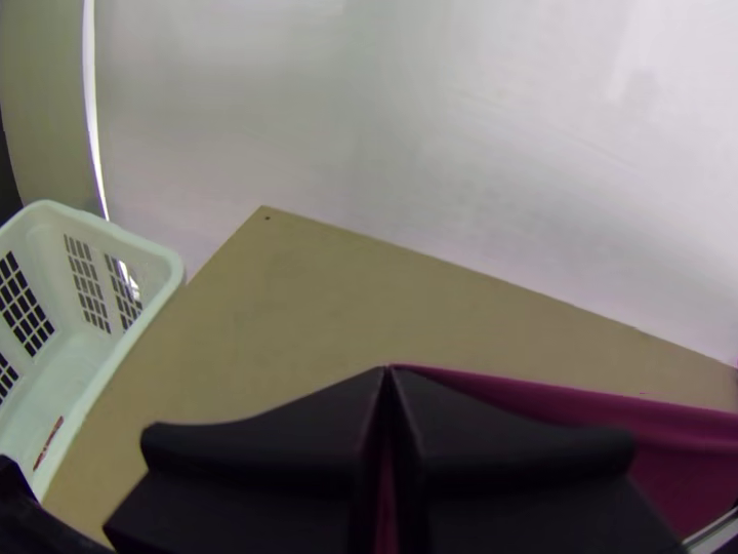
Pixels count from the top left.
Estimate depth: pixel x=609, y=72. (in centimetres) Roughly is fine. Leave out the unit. 29
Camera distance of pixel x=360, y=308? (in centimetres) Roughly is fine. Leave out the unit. 37
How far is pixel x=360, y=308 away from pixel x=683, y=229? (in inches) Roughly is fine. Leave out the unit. 19
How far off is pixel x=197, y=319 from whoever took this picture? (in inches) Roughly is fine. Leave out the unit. 13
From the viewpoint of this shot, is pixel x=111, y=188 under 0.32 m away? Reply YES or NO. NO.
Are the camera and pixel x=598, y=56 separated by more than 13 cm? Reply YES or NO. YES.
